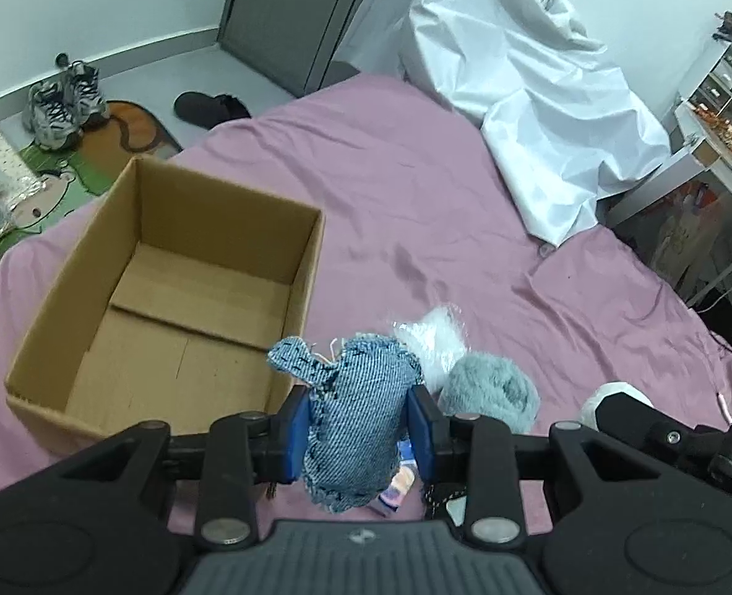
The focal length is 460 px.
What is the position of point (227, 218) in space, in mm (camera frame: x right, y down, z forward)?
(-103, -58, 329)

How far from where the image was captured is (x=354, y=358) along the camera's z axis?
0.144 metres

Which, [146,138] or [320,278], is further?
[146,138]

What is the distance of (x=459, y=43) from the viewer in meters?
0.671

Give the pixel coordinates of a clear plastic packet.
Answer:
(434, 334)

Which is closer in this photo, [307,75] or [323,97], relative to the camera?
[323,97]

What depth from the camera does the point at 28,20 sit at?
2.539 ft

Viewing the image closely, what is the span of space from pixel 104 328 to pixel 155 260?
73mm

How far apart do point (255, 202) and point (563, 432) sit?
27.3cm

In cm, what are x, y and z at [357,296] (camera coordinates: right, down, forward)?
(-0.7, -0.1, 40.6)

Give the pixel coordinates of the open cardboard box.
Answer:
[224, 189]

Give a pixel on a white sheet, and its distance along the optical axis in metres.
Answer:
[521,90], 0.705 metres

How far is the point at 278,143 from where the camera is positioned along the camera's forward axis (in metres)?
0.485

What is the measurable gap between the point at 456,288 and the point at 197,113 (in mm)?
1007

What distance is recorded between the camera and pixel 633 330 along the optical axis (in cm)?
51.4

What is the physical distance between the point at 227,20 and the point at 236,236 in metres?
1.461

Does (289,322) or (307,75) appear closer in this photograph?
(289,322)

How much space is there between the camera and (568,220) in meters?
0.571

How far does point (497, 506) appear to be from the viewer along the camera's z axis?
67 millimetres

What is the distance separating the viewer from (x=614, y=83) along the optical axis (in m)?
0.702
